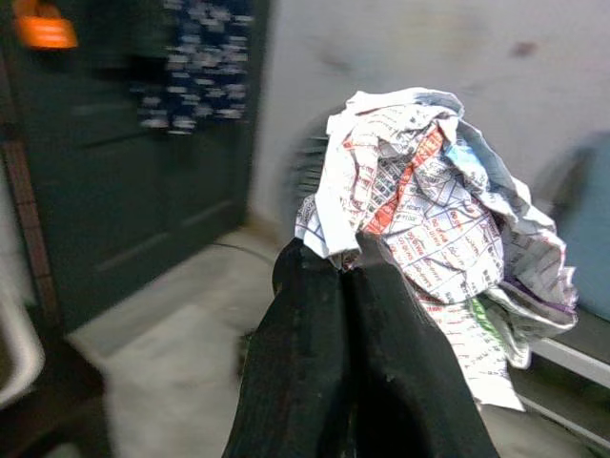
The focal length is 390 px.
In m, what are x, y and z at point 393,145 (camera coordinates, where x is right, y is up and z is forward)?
(0.027, 0.025, 0.117)

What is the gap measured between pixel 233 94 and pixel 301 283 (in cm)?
112.6

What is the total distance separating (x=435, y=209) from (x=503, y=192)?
26 mm

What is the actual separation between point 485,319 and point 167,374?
37.80 inches

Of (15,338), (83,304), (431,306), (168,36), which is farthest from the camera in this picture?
(83,304)

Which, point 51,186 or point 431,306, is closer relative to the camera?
point 431,306

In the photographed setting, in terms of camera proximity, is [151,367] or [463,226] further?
[151,367]

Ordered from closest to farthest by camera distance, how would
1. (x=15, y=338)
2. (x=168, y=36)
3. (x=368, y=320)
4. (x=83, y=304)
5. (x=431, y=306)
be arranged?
1. (x=368, y=320)
2. (x=431, y=306)
3. (x=15, y=338)
4. (x=168, y=36)
5. (x=83, y=304)

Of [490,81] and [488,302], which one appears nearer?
[488,302]

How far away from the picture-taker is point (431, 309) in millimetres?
125

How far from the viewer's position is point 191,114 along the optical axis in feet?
3.082

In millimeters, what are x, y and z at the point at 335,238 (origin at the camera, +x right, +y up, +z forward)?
(6, -2, 76)

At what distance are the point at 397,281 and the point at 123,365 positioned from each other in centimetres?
104.5

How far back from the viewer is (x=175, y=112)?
0.920 meters

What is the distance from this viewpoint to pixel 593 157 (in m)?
0.831

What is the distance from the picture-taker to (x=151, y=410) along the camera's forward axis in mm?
875

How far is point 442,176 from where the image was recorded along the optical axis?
0.128m

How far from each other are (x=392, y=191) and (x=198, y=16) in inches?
38.31

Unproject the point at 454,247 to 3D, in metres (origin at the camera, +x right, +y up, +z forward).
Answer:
(0.050, -0.007, 0.130)

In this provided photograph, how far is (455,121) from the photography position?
12.5 centimetres

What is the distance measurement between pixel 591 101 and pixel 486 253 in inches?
39.48

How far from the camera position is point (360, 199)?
93 millimetres

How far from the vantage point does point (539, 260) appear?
132mm
